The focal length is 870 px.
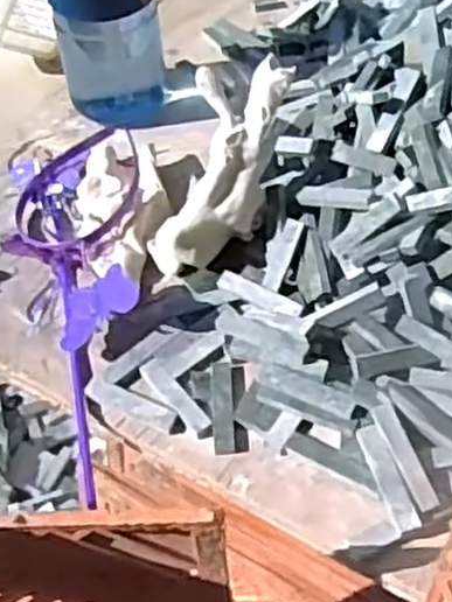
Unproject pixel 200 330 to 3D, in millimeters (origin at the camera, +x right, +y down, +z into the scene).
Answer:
(-17, 19, 593)

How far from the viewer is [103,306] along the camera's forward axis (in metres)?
0.58

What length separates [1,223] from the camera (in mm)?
662

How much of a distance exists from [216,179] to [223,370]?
12.8 centimetres

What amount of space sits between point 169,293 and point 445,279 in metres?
0.19

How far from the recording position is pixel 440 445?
51.3 cm

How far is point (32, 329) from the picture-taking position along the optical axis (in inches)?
23.66

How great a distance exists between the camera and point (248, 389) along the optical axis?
1.841 feet

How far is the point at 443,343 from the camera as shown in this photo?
0.54 metres

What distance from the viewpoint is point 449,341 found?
0.54 m

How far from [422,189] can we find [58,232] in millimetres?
272

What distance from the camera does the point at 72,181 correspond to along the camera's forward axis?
0.67 m

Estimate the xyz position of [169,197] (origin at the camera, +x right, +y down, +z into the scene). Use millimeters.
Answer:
(-45, -83, 690)

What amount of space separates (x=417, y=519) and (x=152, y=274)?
10.00 inches

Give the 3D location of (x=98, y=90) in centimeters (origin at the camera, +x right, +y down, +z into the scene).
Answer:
(-10.3, -17.1, 69.5)

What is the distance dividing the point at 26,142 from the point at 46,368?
0.753ft

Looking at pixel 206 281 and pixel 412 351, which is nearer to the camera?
pixel 412 351

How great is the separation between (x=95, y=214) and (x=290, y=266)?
0.491 ft

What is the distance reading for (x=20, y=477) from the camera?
1017mm
